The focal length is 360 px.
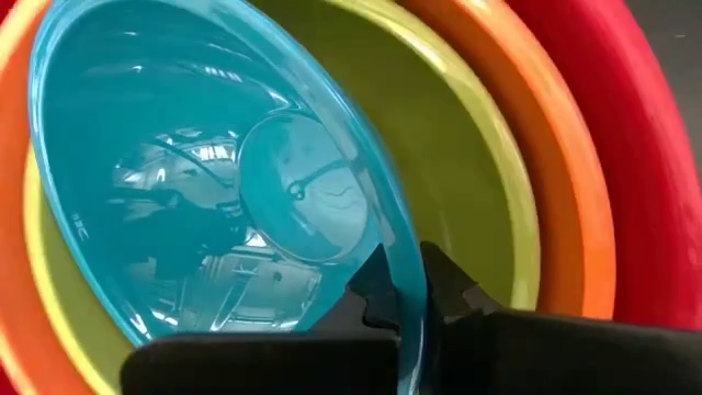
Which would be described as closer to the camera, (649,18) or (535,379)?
(535,379)

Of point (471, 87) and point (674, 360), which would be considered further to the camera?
point (471, 87)

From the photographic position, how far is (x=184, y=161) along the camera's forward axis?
141 millimetres

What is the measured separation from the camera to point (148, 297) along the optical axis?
0.472 ft

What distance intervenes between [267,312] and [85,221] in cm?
8.3

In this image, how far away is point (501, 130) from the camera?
0.110 meters

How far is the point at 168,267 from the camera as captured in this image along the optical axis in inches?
5.64

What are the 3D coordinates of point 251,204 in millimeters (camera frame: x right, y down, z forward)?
(-40, 2, 140)

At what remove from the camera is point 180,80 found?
0.128 m

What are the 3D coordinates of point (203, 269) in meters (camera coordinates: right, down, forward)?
(-0.060, 0.028, 0.142)

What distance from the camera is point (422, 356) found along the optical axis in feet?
0.242

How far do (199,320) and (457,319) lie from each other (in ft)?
0.377

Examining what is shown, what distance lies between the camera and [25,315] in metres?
0.146

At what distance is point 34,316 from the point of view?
0.484 ft

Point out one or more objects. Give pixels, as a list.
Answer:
- lime green bowl (482, 175)

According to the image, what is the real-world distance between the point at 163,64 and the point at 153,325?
0.101 metres
